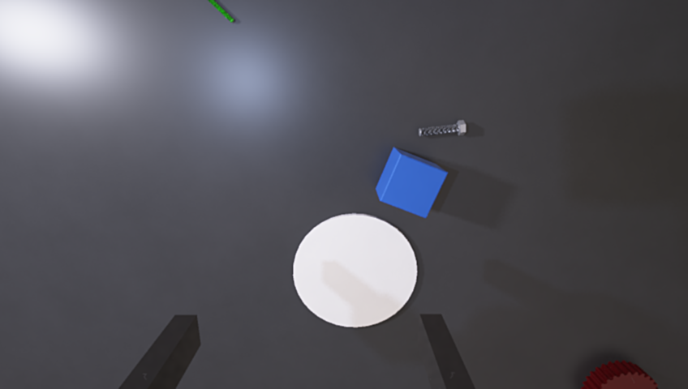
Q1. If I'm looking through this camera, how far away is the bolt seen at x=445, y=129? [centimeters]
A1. 25.0 centimeters

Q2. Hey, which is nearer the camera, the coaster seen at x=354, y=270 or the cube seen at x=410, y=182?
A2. The cube

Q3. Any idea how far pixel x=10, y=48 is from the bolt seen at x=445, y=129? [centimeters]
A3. 31.0 centimeters

